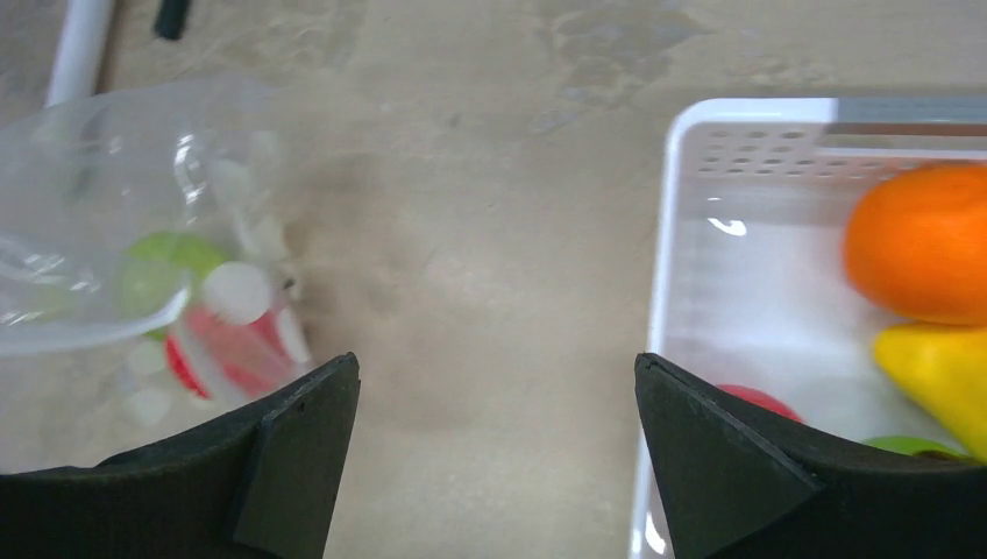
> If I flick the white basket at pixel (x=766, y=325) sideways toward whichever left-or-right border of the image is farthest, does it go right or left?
left
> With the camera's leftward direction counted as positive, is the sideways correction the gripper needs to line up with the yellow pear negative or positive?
negative
